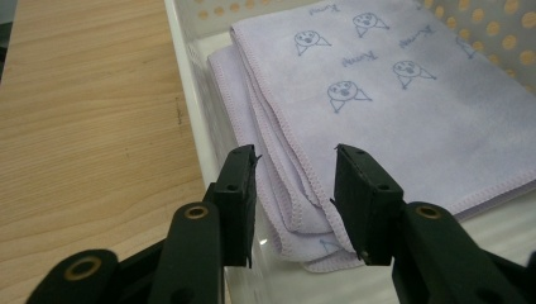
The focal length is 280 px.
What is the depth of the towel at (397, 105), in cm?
19.3
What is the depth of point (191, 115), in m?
0.120
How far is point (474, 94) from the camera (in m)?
0.183
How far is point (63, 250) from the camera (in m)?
0.176
